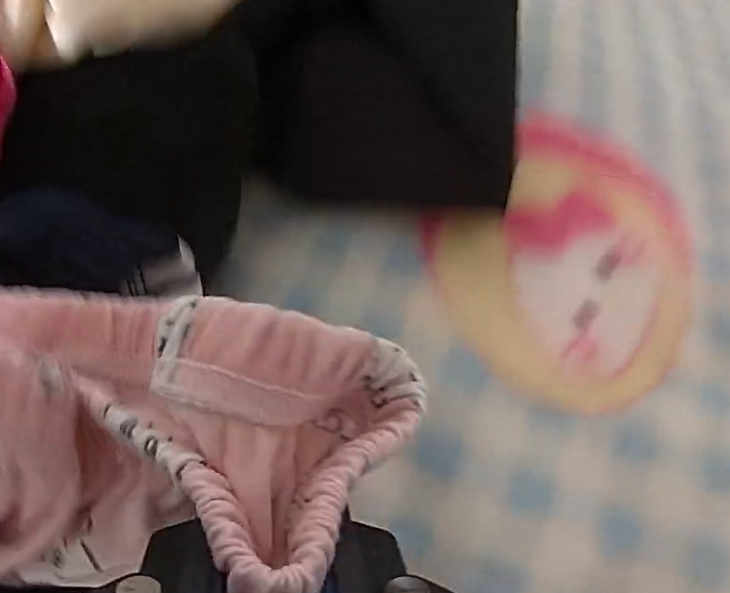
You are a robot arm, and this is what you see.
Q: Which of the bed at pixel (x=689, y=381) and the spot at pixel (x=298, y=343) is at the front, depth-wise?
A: Between the bed at pixel (x=689, y=381) and the spot at pixel (x=298, y=343), the one closer to the camera is the spot at pixel (x=298, y=343).
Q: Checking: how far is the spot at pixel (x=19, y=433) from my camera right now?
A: Relative to the camera, the spot at pixel (x=19, y=433) sits at a depth of 4.3 inches.
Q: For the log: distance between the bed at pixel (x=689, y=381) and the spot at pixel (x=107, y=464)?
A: In the real scene, the bed at pixel (x=689, y=381) and the spot at pixel (x=107, y=464) are separated by 6.9 inches, point to point.
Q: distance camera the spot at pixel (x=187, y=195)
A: The z-distance from the camera to the spot at pixel (x=187, y=195) is 7.9 inches.
